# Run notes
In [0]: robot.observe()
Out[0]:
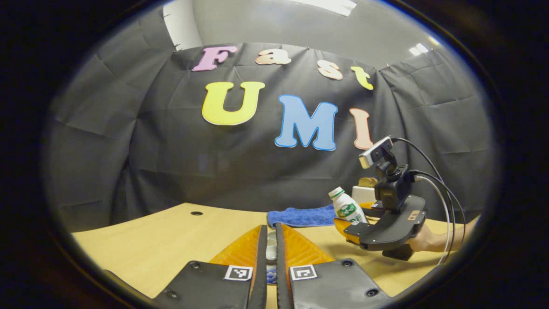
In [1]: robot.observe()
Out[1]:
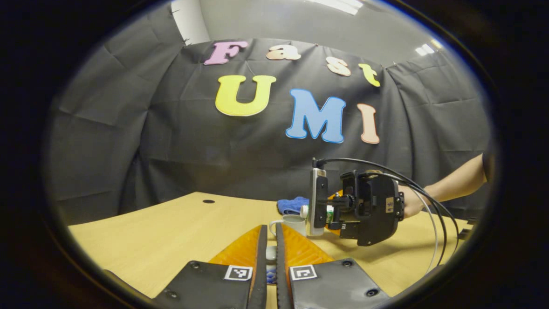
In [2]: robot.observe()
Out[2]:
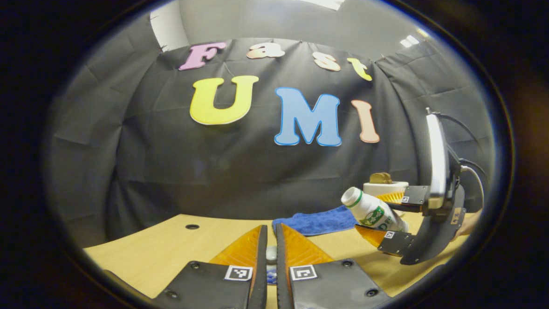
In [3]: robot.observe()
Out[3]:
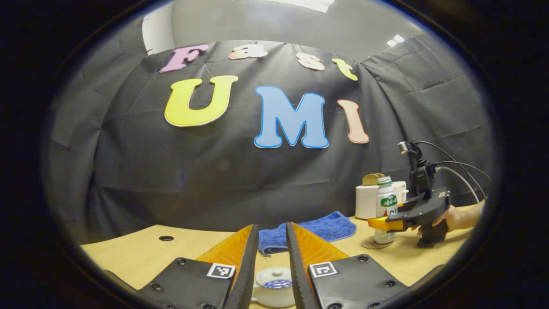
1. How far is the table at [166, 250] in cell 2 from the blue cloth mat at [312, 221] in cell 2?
524 mm
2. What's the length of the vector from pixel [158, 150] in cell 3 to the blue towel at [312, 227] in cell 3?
691 mm
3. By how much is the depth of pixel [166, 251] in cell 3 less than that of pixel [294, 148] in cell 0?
515 mm
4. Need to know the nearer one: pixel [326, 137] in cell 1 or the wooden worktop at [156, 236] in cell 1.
The wooden worktop at [156, 236] in cell 1
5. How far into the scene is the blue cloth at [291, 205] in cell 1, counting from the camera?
599 mm
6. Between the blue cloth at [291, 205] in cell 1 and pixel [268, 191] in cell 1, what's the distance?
191 mm
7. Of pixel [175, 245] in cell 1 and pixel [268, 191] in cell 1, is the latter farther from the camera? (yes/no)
Yes
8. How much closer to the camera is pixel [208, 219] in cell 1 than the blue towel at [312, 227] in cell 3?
66 mm
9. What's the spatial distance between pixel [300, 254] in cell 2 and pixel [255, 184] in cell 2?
559 mm
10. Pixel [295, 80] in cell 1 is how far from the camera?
814 mm
